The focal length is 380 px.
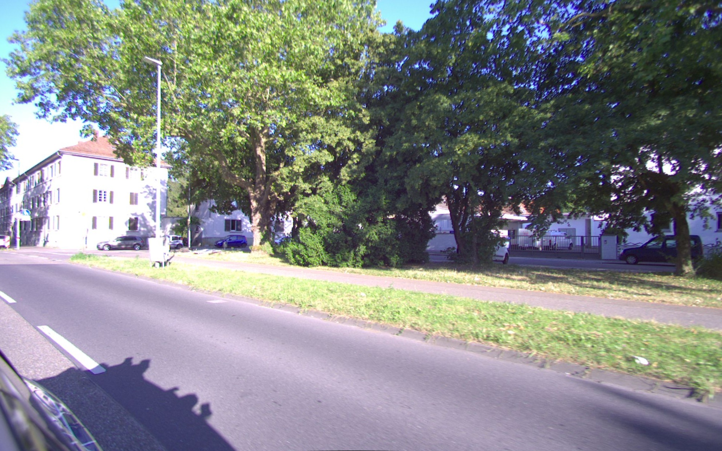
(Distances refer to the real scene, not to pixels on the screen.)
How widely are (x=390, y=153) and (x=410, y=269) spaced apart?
506 cm

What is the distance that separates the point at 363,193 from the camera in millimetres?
17212

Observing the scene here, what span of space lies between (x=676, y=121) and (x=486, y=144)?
4.99 metres

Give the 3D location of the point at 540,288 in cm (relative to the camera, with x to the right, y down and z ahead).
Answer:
(523, 177, 1058)

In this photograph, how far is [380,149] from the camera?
15907 millimetres

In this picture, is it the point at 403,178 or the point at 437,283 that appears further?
the point at 403,178

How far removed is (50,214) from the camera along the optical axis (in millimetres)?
41776

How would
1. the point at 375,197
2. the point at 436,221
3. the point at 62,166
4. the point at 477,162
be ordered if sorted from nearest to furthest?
1. the point at 477,162
2. the point at 375,197
3. the point at 436,221
4. the point at 62,166

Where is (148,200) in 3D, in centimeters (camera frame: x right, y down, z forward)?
(-2468, -278, 4472)

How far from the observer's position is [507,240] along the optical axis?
16329 mm

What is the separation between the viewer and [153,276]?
12.9 meters

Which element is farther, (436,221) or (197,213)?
(197,213)

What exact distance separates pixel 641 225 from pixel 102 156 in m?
48.0

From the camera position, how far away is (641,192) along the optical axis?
42.8 feet

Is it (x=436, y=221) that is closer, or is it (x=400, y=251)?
(x=400, y=251)

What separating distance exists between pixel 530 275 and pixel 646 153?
5.70 metres

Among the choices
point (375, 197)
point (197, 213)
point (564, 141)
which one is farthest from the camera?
point (197, 213)

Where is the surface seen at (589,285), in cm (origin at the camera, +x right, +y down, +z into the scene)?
(716, 180, 1146)

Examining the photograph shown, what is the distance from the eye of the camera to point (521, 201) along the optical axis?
17579 mm

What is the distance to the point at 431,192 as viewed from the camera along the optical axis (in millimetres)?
15199

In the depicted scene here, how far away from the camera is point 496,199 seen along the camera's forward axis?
54.2 feet

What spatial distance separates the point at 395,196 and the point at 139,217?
38.7 meters

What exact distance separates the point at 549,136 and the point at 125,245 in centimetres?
4036
